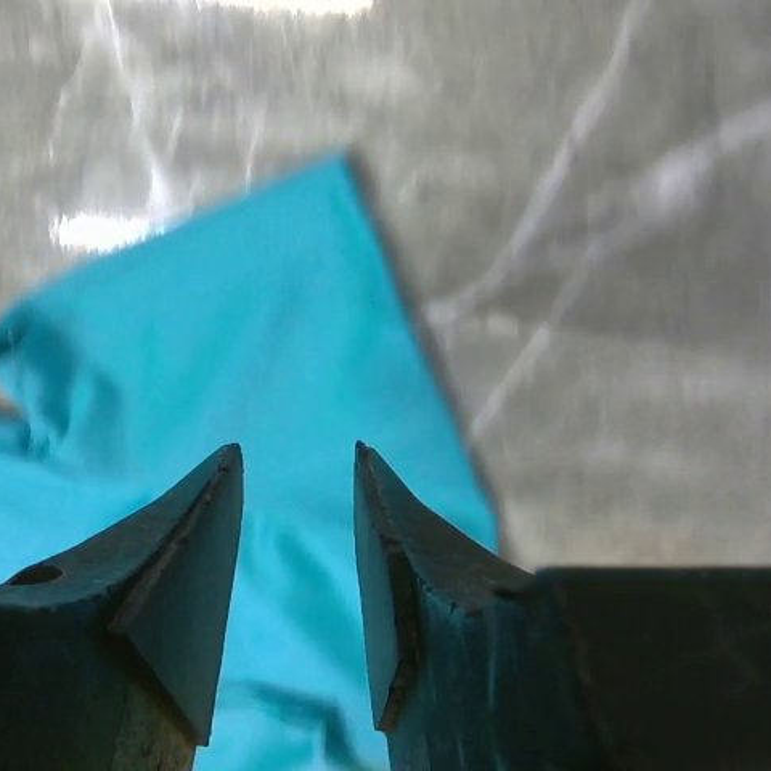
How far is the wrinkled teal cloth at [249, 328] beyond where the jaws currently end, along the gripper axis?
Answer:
around 62mm
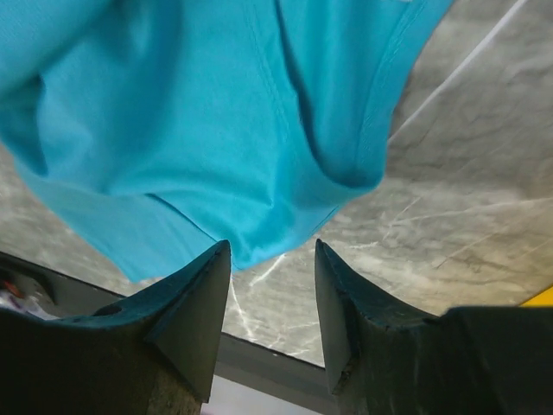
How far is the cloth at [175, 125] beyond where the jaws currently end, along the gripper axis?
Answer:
around 70mm
